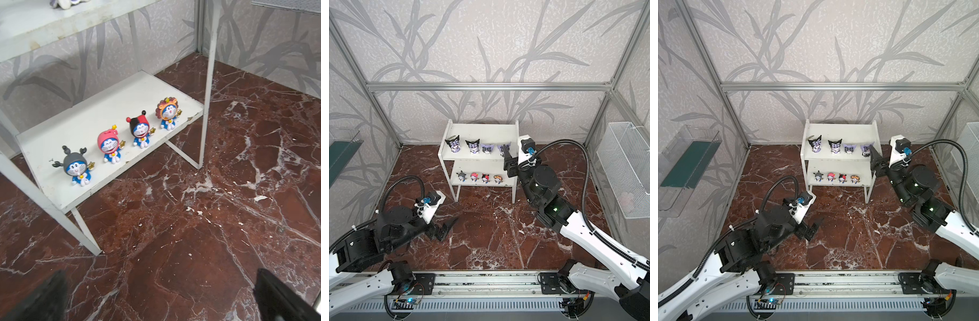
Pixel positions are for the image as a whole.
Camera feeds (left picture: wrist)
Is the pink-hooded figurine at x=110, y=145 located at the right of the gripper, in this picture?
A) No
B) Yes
A)
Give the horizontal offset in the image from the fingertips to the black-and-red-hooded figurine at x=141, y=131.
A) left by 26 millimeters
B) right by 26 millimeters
A)
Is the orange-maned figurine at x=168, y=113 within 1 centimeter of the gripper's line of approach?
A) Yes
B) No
B)
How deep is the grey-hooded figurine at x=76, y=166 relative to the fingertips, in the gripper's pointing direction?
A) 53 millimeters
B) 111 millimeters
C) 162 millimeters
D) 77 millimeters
C)
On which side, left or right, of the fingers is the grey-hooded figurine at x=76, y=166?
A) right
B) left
B)
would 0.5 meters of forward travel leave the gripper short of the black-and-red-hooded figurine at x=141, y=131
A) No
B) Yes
A)
